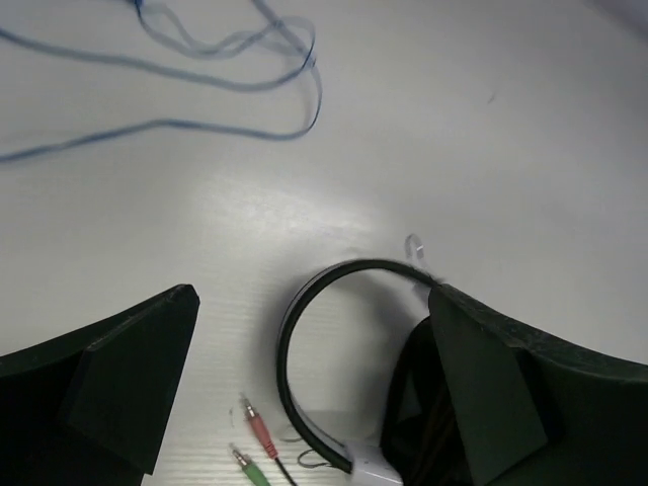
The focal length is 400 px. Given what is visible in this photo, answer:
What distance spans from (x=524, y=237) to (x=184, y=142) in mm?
338

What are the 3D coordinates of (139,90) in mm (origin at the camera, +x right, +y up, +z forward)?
(-126, 106, 264)

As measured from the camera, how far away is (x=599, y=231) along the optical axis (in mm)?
463

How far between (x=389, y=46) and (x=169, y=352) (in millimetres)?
333

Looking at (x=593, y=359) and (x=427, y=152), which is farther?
(x=427, y=152)

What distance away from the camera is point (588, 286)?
17.51 inches

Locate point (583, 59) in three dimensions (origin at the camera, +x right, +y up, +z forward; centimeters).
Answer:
(31.4, 23.2, 48.0)

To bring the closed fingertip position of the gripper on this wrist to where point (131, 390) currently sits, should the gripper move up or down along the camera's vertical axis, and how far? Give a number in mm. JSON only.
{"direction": "down", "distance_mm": 21}

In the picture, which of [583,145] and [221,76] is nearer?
[221,76]

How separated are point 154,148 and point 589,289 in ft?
1.53

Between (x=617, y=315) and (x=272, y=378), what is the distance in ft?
1.37

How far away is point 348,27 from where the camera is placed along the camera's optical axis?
0.34 m

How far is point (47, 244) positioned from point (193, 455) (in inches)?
6.41

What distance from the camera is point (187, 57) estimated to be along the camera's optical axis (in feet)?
0.92

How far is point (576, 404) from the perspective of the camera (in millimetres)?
62

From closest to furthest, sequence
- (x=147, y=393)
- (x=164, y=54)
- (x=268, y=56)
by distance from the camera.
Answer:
(x=147, y=393), (x=164, y=54), (x=268, y=56)

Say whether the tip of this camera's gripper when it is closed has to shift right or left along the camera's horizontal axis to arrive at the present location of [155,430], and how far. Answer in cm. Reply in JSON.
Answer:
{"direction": "left", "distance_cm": 4.5}

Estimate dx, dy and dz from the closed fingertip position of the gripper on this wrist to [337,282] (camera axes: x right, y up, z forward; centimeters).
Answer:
(1.4, -1.1, 16.6)

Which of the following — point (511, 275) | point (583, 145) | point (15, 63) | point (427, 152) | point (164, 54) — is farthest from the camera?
point (583, 145)

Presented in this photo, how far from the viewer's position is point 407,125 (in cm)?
35.7

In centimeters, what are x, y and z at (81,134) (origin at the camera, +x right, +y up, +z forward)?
(-15.5, 7.2, 24.8)

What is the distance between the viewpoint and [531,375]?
0.252ft

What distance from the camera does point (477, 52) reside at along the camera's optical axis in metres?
0.40

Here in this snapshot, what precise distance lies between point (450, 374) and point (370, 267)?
15.5 cm

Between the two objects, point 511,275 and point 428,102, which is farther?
point 511,275

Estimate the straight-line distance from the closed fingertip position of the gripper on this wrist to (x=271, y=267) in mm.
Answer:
148

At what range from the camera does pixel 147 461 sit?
0.11 metres
